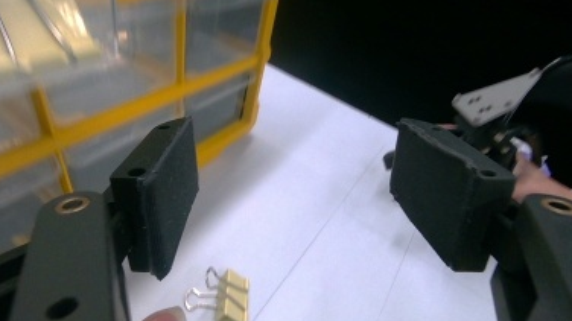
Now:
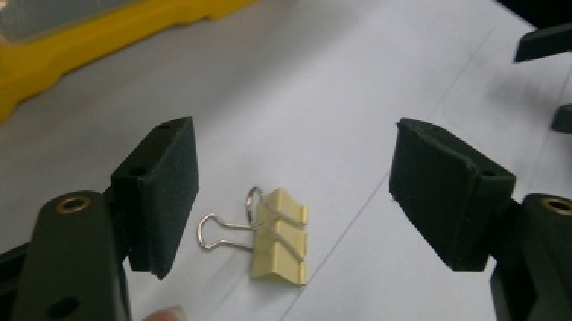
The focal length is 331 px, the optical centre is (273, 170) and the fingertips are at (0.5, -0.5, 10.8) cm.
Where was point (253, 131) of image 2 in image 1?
[215, 237]
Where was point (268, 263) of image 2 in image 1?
[222, 310]
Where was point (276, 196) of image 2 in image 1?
[226, 273]
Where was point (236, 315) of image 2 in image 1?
out of view
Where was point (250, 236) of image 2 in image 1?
[214, 301]
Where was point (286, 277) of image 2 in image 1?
[234, 318]
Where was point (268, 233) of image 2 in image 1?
[222, 294]
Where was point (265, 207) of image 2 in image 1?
[219, 279]
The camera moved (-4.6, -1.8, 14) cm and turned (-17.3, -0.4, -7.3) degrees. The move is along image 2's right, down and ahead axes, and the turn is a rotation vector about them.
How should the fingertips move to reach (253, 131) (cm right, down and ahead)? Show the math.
In image 1: (215, 237)
Lens distortion: small
Without the rotation = (215, 237) rotated by (17.3, 0.4, 7.3) degrees = (216, 129)
Parallax in x = 216 − 253 = -37 px
Pixels from centre = 216 − 273 = -57 px
Depth = (focal length × move right − pixels from centre × move ahead) ÷ parallax = (331 × (-4.6) − (-57) × 14) ÷ (-37) = (-1522.6 − (-798)) ÷ (-37) = -724.6 ÷ (-37) = 19.6 cm
Right of the camera = (x − centre x) × depth ÷ focal length = (253 − 273) × 19.6 ÷ 331 = -1.2 cm
Down from the camera = (y − centre y) × depth ÷ focal length = (131 − 170) × 19.6 ÷ 331 = -2.3 cm
Offset = (right, down, depth) − fingertips = (-1.2, -2.3, 19.6) − (0.5, -0.5, 10.8) = (-1.7, -1.8, 8.8) cm
Between the fingers? no
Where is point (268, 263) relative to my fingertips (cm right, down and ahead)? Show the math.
In image 1: (222, 310)
Lens distortion: small
Without the rotation = (222, 310) rotated by (17.3, 0.4, 7.3) degrees = (218, 196)
Parallax in y = 196 − 263 = -67 px
Pixels from centre = 196 − 170 = 26 px
Depth = (focal length × move down − pixels from centre × move ahead) ÷ parallax = (331 × (-1.8) − 26 × 14) ÷ (-67) = (-595.8 − 364) ÷ (-67) = -959.8 ÷ (-67) = 14.3 cm
Right of the camera = (x − centre x) × depth ÷ focal length = (268 − 273) × 14.3 ÷ 331 = -0.2 cm
Down from the camera = (y − centre y) × depth ÷ focal length = (263 − 170) × 14.3 ÷ 331 = 4.0 cm
Offset = (right, down, depth) − fingertips = (-0.2, 4.0, 14.3) − (0.5, -0.5, 10.8) = (-0.7, 4.5, 3.5) cm
Between the fingers? no
